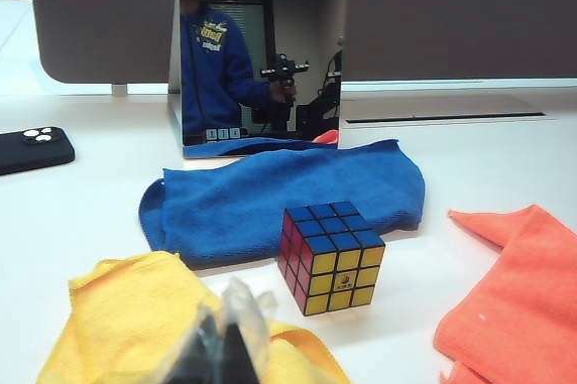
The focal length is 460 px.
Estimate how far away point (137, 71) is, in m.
0.671
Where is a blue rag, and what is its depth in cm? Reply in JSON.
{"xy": [219, 216], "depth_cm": 41.7}
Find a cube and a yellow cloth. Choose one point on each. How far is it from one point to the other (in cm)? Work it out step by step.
Cube: pixel (331, 252), depth ≈ 31.3 cm
Yellow cloth: pixel (134, 304), depth ≈ 29.8 cm
Difference in the image plane ≈ 13.3 cm
Depth difference = 31.3 - 29.8 = 1.5 cm
Total distance = √(difference in the image plane² + depth difference²) = √(13.3² + 1.5²) = 13.4 cm
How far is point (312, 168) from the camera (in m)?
0.519
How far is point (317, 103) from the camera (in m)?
0.568
